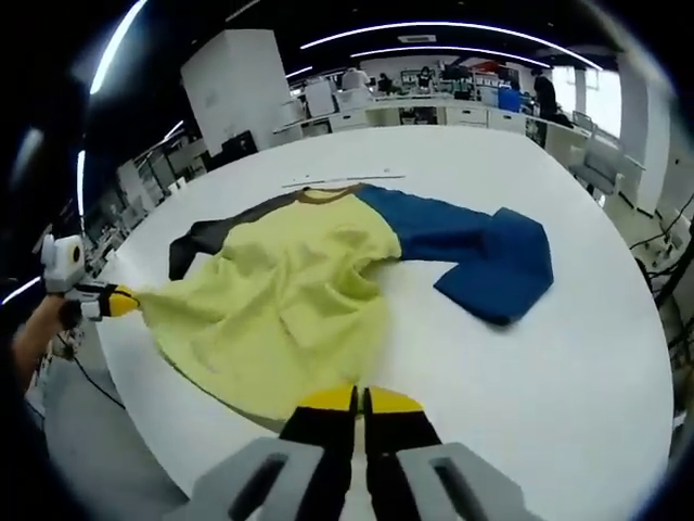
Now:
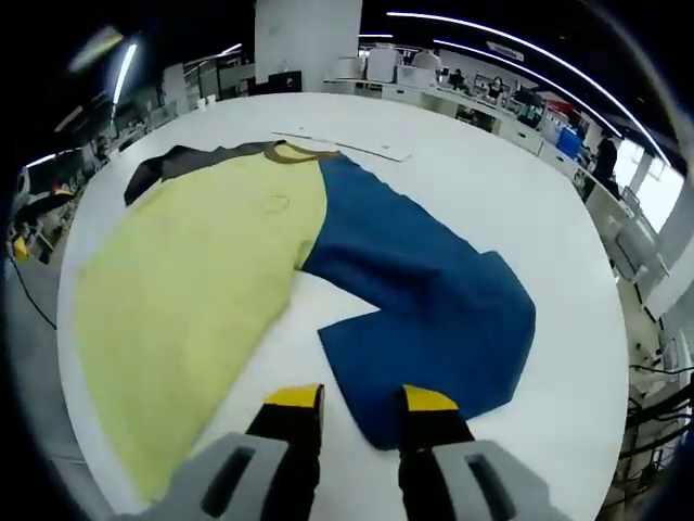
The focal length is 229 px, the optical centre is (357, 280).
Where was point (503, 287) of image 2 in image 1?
[518, 221]
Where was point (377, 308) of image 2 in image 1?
[456, 263]
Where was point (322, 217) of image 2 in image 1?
[388, 227]
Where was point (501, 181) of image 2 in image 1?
[477, 162]
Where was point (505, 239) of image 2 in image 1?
[502, 200]
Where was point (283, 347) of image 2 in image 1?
[421, 304]
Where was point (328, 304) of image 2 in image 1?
[430, 272]
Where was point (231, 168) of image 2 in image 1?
[276, 220]
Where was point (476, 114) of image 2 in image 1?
[417, 110]
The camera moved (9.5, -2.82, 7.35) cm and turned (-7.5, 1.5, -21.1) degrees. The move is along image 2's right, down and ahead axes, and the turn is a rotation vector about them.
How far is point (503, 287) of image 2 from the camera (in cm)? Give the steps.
In image 1: (518, 221)
Lens distortion: too large to triangulate
Depth by eye ≈ 13.1 cm
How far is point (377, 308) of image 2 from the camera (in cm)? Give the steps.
In image 1: (456, 263)
Lens distortion: too large to triangulate
Depth by eye ≈ 15.9 cm
